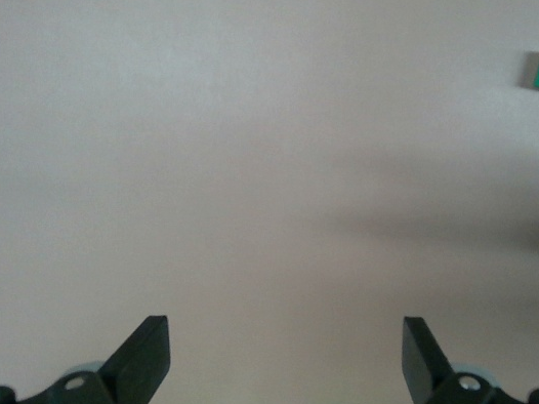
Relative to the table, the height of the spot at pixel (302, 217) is 0 millimeters.
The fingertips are 458 millimeters off the table.
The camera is 606 millimeters above the table.
